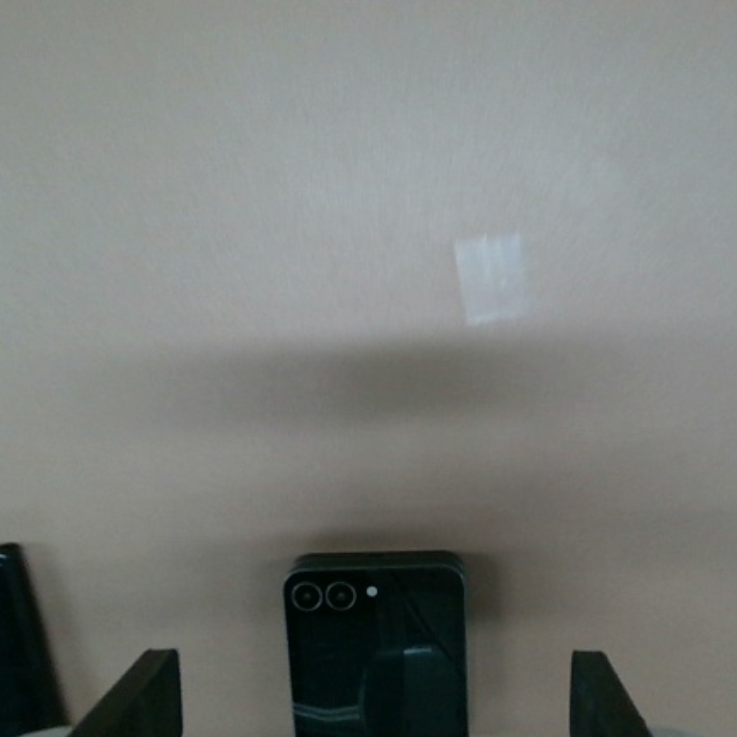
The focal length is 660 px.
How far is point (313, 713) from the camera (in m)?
0.263
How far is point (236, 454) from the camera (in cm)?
26.1
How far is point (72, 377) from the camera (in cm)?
25.6
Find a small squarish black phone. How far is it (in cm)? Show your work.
Position in the image: (376, 618)
Endpoints: (288, 654), (464, 650)
Span in pixels = √((464 - 288)² + (654 - 650)²) = 176 px
True span ≈ 6.9 cm
Depth = focal length × true span / span in pixels = 660 × 6.9 / 176 = 25.9 cm
